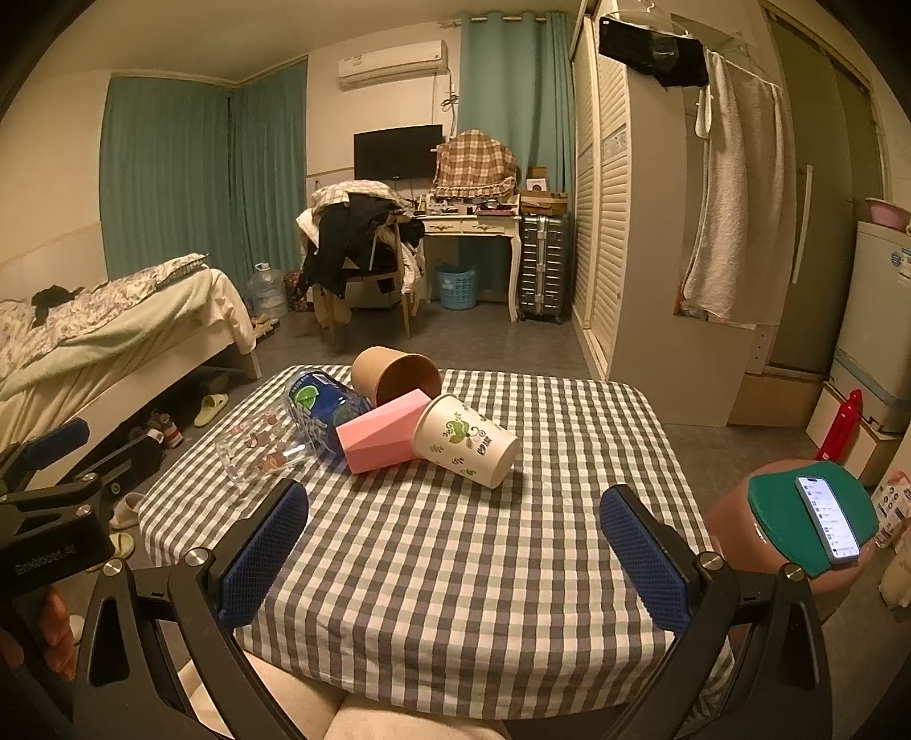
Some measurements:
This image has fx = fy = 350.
> Looking at the picture, what's the actual width of the white printed paper cup at (454, 435)?
1: 255 mm
2: 154 mm
3: 93 mm
4: 56 mm
4: 56 mm
> How far does the white printed paper cup at (454, 435) extend at its longest?
1: 91 mm
2: 145 mm
1: 91 mm
> When you look at this picture and think about how far things are from the camera, which would you say is nearer, the brown paper cup at (384, 373) or the white printed paper cup at (454, 435)?
1: the brown paper cup
2: the white printed paper cup
2: the white printed paper cup
